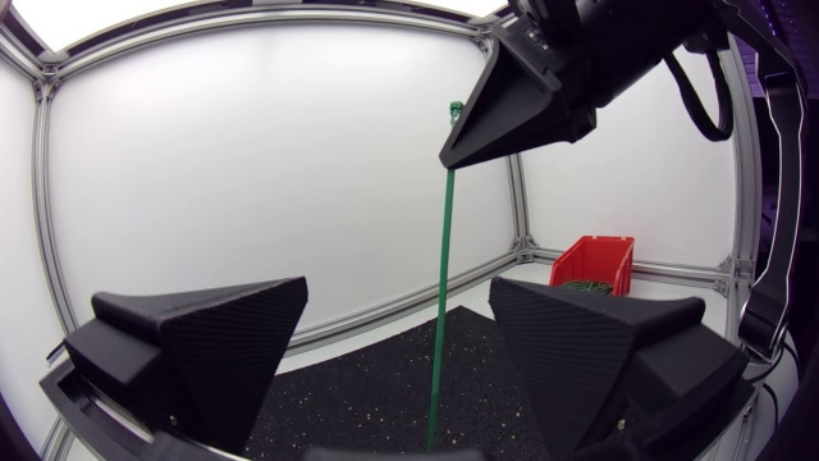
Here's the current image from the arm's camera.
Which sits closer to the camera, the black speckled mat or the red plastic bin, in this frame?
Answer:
the black speckled mat
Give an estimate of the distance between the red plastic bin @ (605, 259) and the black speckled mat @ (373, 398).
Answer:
0.586 m
